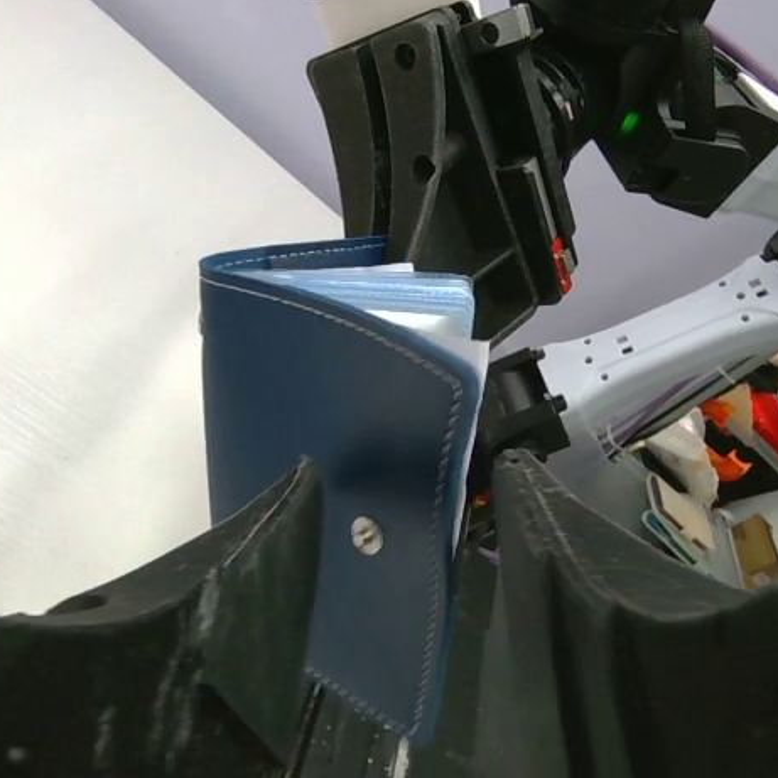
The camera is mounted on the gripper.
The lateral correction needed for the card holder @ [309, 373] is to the left.
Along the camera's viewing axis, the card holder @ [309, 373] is 14.8 cm out.
